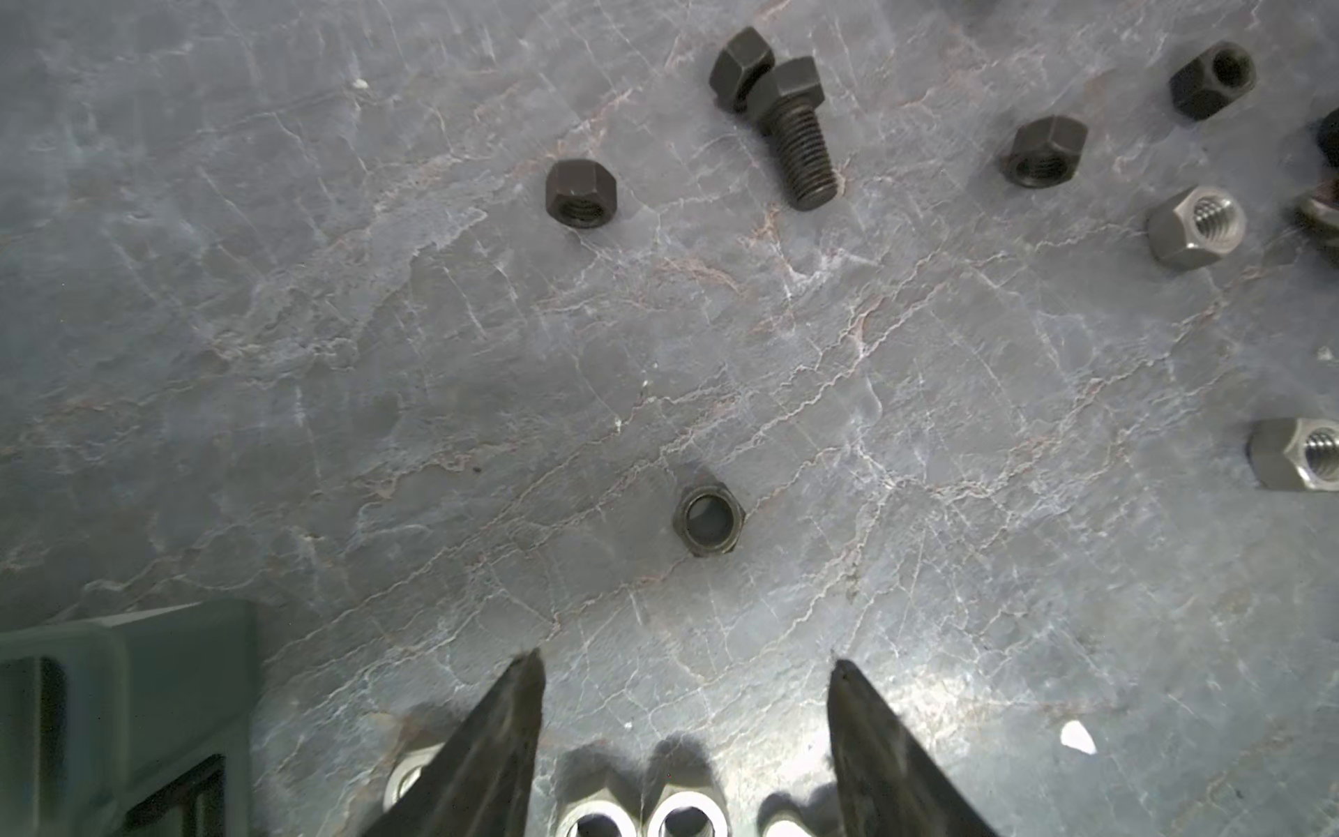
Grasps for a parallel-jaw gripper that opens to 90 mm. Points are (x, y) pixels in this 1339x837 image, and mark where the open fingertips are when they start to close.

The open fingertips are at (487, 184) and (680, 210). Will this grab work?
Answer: Yes

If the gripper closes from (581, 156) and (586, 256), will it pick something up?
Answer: Yes

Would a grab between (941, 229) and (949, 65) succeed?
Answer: No

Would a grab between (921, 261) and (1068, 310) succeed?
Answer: No

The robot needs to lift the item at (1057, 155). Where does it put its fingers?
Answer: [[1007, 221], [1057, 112]]

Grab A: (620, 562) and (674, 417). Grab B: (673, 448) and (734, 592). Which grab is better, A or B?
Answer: B

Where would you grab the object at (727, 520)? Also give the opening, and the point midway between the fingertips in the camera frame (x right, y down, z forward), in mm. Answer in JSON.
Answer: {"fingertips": [[634, 511], [776, 525]], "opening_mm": 46, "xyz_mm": [7, 32, 153]}

